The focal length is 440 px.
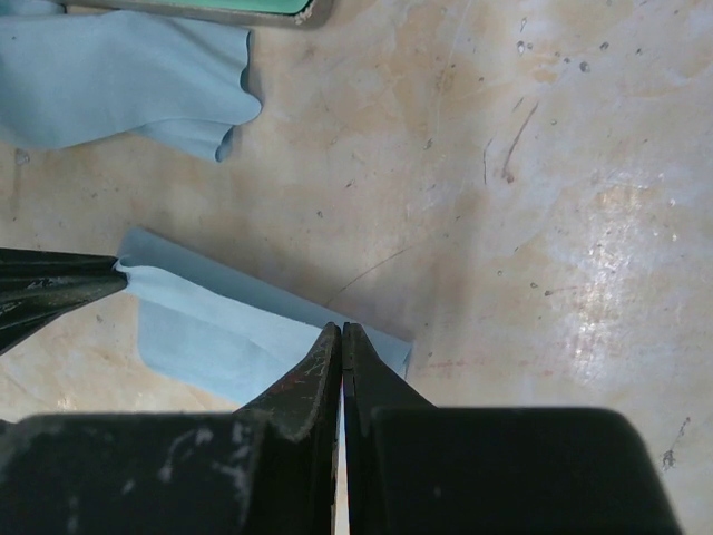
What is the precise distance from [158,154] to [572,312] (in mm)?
183

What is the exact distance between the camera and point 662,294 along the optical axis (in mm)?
146

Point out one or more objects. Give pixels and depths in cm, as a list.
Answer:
- table (534, 223): 15.4 cm

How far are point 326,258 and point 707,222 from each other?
132 millimetres

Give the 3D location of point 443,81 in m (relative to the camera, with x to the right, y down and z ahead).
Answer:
(0.031, -0.066, 0.152)

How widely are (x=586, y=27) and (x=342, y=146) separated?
8.9cm

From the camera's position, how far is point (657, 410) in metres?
0.155

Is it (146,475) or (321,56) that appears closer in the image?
(146,475)

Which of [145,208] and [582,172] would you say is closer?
[582,172]

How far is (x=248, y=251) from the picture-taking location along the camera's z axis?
191 millimetres

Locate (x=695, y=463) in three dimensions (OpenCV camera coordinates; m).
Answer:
(0.122, 0.069, 0.155)

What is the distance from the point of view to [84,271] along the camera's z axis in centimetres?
16.5

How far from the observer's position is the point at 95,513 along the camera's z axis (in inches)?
1.14

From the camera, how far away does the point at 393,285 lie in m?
0.175

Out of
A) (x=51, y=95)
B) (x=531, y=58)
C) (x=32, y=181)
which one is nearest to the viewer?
(x=531, y=58)

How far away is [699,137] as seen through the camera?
0.134m

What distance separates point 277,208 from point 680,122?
143 millimetres

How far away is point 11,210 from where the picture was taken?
23.0cm
